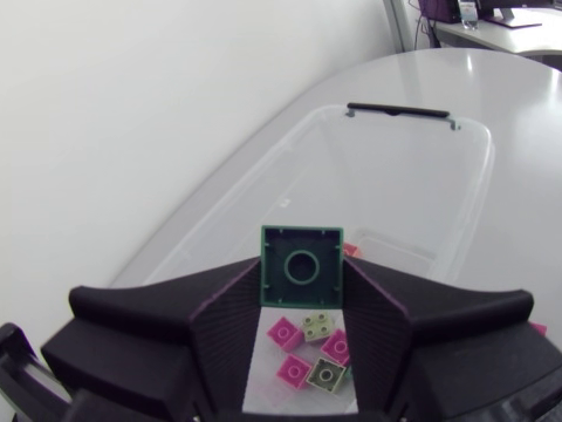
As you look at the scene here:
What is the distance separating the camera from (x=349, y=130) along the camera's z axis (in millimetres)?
267

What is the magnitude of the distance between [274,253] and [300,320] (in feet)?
0.783

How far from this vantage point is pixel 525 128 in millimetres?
325

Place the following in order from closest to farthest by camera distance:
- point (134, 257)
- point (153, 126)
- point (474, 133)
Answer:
point (474, 133) < point (153, 126) < point (134, 257)

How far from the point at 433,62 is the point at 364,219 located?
2.064ft

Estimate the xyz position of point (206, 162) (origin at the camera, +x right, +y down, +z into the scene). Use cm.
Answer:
(-18.7, -11.9, 63.8)

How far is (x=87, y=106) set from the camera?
396 millimetres

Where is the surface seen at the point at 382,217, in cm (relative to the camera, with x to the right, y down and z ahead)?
(14.1, 1.0, 35.2)

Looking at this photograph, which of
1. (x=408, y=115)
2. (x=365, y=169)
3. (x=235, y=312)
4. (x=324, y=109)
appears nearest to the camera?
(x=235, y=312)

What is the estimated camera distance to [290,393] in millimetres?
251

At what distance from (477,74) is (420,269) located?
597 millimetres

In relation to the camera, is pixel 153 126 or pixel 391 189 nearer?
pixel 391 189

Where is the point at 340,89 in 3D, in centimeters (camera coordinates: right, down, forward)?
(17.0, -35.3, 70.3)

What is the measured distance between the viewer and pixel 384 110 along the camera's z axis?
0.719 ft

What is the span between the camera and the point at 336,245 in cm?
9.9

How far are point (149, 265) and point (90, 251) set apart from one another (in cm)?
15.1

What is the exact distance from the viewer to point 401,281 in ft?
0.207

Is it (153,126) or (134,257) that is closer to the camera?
(153,126)

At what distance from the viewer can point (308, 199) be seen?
11.36 inches

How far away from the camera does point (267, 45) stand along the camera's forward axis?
2.115ft

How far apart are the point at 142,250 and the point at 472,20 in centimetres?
146.0

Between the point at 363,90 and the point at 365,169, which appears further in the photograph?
the point at 363,90

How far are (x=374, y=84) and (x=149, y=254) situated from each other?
0.722 metres
